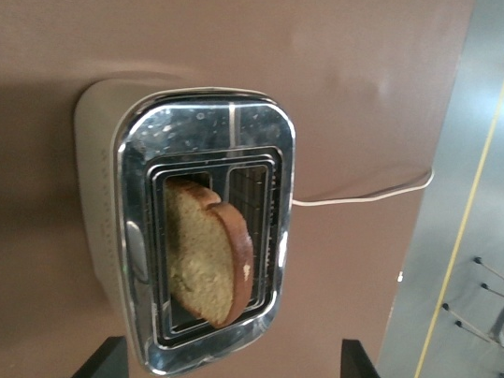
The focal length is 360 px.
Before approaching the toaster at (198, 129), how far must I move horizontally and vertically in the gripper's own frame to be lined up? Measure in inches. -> Left 1.3 in; up 4.3 in
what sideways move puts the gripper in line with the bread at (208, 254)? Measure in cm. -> Left 2.8 cm
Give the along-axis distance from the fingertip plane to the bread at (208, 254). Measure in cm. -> Roughly 10.7 cm
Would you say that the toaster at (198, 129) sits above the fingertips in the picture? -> Yes
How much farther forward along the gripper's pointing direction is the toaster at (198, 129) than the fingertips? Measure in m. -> Roughly 0.106 m
